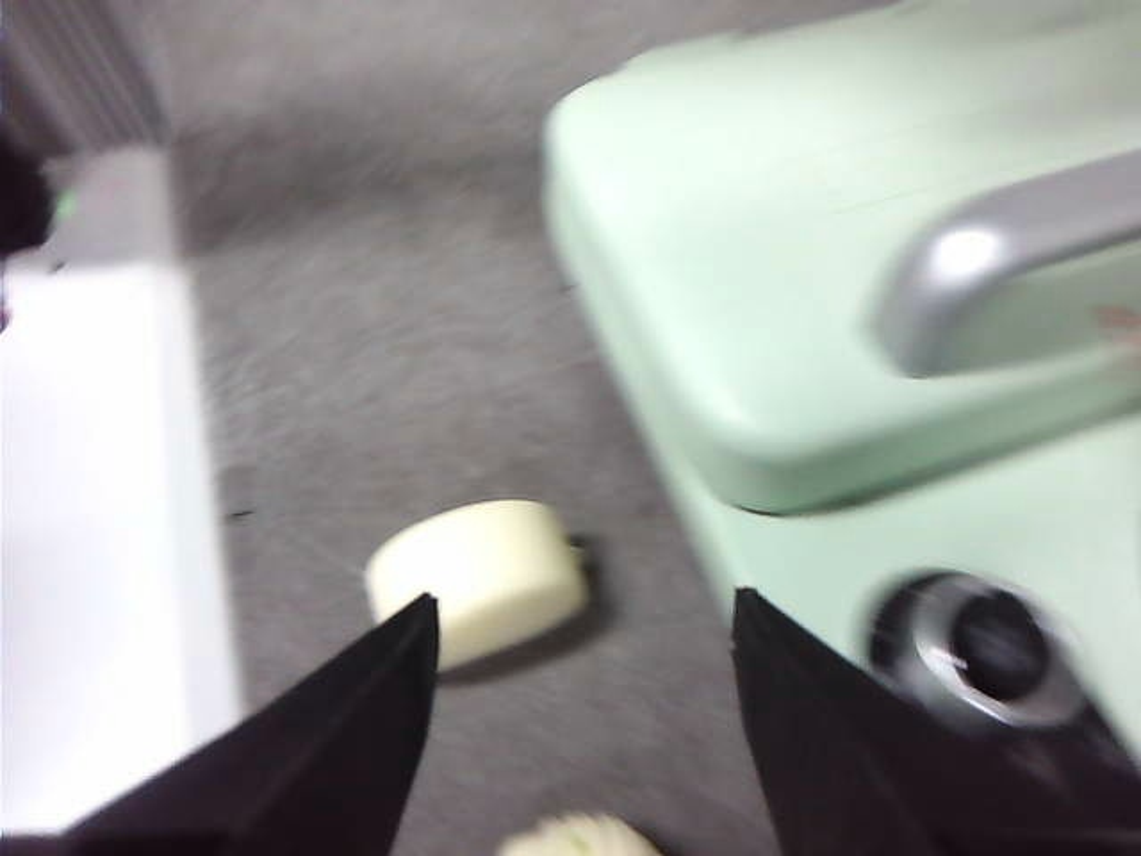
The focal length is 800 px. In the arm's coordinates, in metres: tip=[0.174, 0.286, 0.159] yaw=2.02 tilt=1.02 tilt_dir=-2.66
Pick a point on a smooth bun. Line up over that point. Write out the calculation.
Smooth bun: pixel (478, 578)
Going straight down, the gripper lands at: (608, 813)
Gap right in the image: about -0.036 m
Gap up in the image: about 0.053 m
Image right, in the arm's axes = (cos(yaw), sin(yaw)) = (cos(2.02), sin(2.02)) = (-0.434, 0.901)
Image up, in the arm's axes = (-sin(yaw), cos(yaw)) = (-0.901, -0.434)
Move = gap right * image right + gap up * image up = -0.036 * (-0.434, 0.901) + 0.053 * (-0.901, -0.434) = (-0.032, -0.055) m
Goal = tip + move = (0.174, 0.286) + (-0.032, -0.055) = (0.142, 0.231) m
Distance to move = sqrt((-0.032)^2 + (-0.055)^2) = 0.064 m
Lined up before the move (within 0.02 m)? 0.064 >= 0.02, so no
